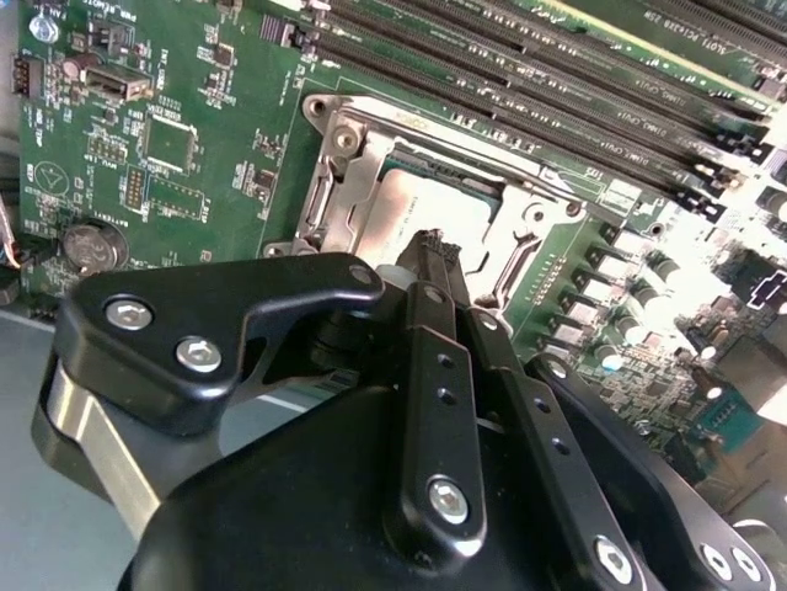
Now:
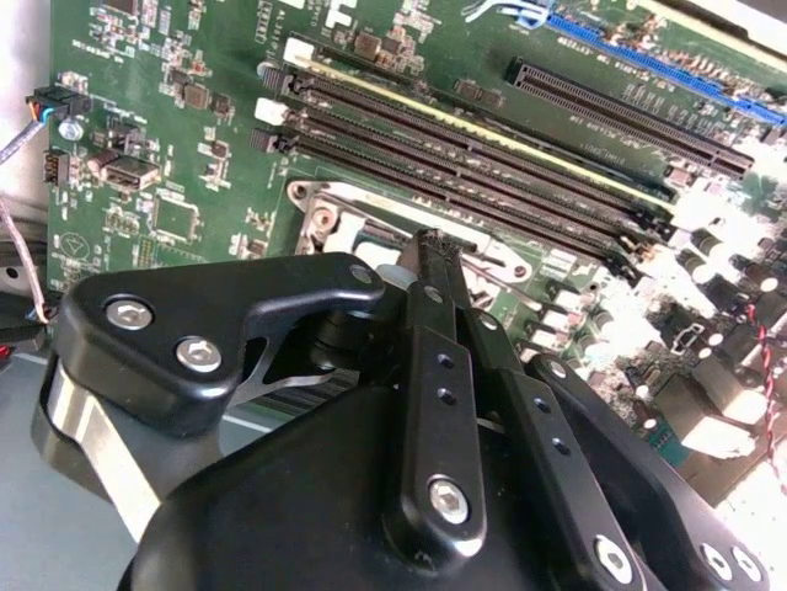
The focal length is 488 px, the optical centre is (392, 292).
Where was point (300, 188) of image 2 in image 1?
[318, 105]
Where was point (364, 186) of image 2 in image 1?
[395, 102]
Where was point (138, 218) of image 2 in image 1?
[126, 143]
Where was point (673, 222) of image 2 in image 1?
[767, 139]
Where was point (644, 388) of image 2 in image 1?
[711, 350]
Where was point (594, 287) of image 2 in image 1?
[658, 230]
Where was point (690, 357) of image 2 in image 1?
[762, 316]
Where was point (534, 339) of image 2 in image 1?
[586, 291]
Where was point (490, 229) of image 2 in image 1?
[540, 157]
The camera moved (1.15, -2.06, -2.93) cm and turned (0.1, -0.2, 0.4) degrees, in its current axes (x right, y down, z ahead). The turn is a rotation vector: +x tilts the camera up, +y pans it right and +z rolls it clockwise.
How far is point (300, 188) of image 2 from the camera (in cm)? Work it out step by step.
Same point in image 1: (318, 105)
Lens distortion: small
Without the rotation = (318, 105) rotated by (-0.1, 0.2, -0.4) degrees = (318, 107)
Parallax in y = 107 − 188 = -81 px
Pixels from centre = 107 − 292 = -185 px
Depth = (focal length × move down − pixels from centre × move ahead) ÷ parallax = (488 × (-2.06) − (-185) × (-2.93)) ÷ (-81) = (-1005.28 − 542.05) ÷ (-81) = -1547.33 ÷ (-81) = 19.1 cm
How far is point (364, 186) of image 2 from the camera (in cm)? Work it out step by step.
Same point in image 1: (395, 102)
Lens distortion: small
Without the rotation = (395, 102) rotated by (-0.1, 0.2, -0.4) degrees = (395, 103)
Parallax in y = 103 − 186 = -83 px
Pixels from centre = 103 − 292 = -189 px
Depth = (focal length × move down − pixels from centre × move ahead) ÷ parallax = (488 × (-2.06) − (-189) × (-2.93)) ÷ (-83) = (-1005.28 − 553.77) ÷ (-83) = -1559.05 ÷ (-83) = 18.8 cm
